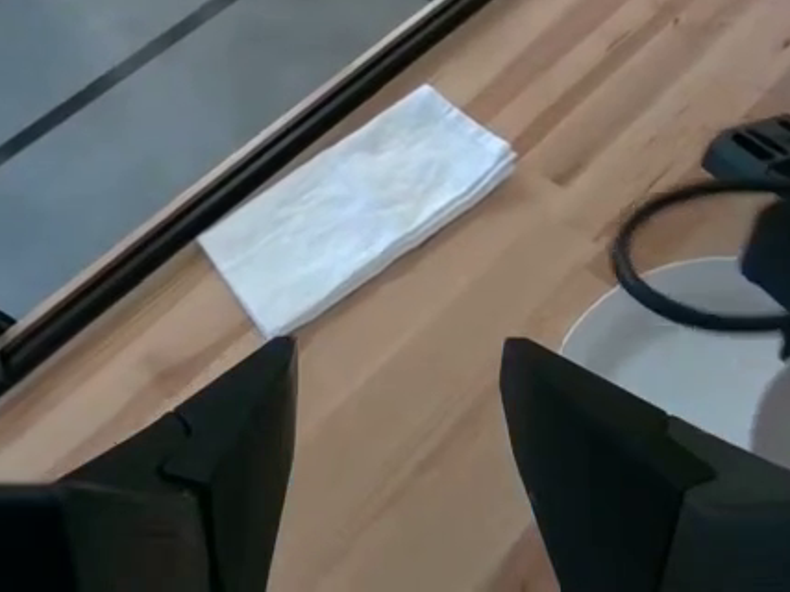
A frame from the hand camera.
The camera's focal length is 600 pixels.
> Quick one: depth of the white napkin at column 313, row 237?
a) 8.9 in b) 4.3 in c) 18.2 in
c
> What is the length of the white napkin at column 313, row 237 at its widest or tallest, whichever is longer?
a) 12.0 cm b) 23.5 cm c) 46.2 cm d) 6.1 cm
b
